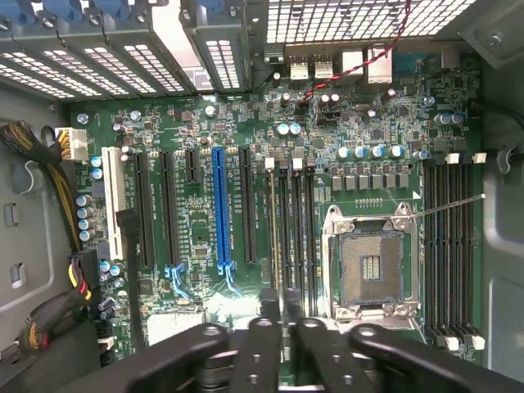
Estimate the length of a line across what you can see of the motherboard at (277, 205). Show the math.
True span: about 31.9 cm
Endpoints: (79, 205), (481, 207)
Apparent span = sqrt((481 - 79)^2 + (207 - 205)^2) = 402 px
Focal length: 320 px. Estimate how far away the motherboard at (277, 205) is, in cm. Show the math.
Depth = focal length * true span / apparent span = 320 * 31.9 / 402 = 25.4 cm
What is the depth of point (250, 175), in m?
0.251
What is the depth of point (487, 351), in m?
0.260
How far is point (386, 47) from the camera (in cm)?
21.9
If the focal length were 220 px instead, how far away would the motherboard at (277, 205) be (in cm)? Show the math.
Depth = focal length * true span / apparent span = 220 * 31.9 / 402 = 17.5 cm
